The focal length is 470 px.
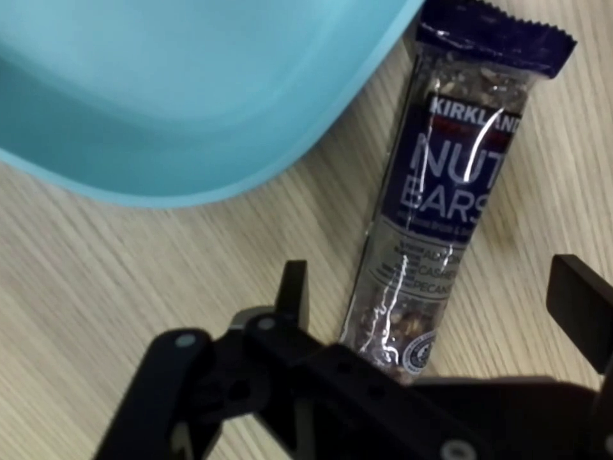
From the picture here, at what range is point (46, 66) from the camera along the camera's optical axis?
155 millimetres

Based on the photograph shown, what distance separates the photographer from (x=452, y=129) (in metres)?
0.141

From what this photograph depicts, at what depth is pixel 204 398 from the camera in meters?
0.101

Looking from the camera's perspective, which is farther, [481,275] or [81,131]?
[481,275]

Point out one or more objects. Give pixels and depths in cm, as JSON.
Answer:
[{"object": "wrapped nut bar", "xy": [440, 186], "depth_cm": 14.7}, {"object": "turquoise plate", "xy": [184, 128], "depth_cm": 16.1}]

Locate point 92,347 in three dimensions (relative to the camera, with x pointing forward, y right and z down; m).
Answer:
(0.203, -0.089, 0.049)

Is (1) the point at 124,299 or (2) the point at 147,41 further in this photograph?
(1) the point at 124,299

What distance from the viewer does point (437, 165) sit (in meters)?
0.146

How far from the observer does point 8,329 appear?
20.0 centimetres

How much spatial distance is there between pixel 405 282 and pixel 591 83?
0.305ft

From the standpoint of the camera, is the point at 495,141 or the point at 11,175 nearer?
the point at 495,141

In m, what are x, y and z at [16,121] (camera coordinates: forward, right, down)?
(0.145, -0.086, -0.032)

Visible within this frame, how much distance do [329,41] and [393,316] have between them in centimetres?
9.8

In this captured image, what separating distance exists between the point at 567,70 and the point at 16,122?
174 millimetres

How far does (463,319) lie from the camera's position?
0.192 m

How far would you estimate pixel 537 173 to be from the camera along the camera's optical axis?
0.541 feet

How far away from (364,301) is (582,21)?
0.121m

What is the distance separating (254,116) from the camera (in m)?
0.157
